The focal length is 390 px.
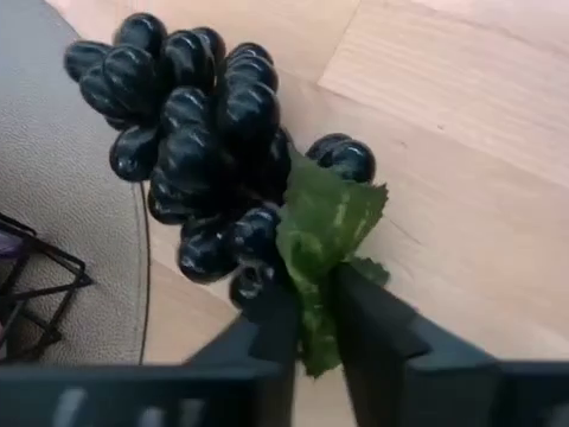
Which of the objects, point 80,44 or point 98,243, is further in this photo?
point 98,243

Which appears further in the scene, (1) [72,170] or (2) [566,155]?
(1) [72,170]

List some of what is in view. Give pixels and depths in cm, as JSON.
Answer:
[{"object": "green leaf", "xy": [324, 242], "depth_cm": 9.3}]

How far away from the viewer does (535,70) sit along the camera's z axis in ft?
0.47

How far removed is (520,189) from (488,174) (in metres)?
0.01

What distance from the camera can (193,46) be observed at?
0.12m

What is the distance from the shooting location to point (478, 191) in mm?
140

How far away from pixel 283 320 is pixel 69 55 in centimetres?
11.3

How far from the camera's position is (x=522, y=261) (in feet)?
0.44

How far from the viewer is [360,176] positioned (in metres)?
0.11

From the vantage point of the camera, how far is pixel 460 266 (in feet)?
0.45

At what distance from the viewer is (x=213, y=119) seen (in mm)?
107

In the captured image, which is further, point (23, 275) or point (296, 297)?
point (23, 275)

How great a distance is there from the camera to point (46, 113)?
0.598 feet

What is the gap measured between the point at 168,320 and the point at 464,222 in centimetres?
12.1

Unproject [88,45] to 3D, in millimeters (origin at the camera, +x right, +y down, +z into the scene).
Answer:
(-63, -54, 122)

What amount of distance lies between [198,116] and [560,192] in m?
0.13

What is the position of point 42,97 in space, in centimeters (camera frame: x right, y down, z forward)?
(-11.8, -5.6, 18.5)
